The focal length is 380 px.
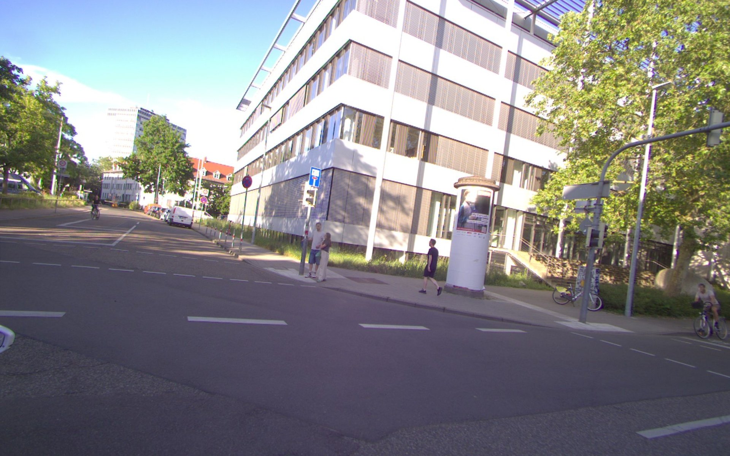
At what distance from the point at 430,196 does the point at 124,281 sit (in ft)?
68.3

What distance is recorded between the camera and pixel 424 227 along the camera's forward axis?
1015 inches

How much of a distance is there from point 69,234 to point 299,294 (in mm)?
12358

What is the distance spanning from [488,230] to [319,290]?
6628 mm

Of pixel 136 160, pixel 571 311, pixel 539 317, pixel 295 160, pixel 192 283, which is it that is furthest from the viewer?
pixel 136 160

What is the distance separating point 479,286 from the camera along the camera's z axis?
13390 millimetres

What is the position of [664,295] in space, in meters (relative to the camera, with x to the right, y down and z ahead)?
(13.75, 2.52, 17.30)

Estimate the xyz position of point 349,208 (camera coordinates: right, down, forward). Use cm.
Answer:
(-109, -177, 2320)

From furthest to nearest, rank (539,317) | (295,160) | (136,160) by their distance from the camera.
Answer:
(136,160) > (295,160) > (539,317)

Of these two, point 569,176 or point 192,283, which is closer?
point 192,283

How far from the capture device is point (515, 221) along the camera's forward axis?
30973 mm

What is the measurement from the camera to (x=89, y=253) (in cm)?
1074

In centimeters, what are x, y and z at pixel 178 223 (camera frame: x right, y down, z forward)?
(-1700, -131, 3385)

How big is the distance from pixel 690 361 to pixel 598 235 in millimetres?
4293

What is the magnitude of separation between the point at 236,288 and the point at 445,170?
66.4 ft

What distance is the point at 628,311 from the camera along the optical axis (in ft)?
47.2

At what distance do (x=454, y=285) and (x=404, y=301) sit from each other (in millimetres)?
3703

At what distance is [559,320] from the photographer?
455 inches

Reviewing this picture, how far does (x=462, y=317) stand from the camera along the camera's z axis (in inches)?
385

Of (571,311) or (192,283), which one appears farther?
(571,311)

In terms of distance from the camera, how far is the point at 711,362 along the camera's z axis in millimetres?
8243

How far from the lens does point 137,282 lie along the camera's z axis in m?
7.73

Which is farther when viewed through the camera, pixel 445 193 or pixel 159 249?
pixel 445 193
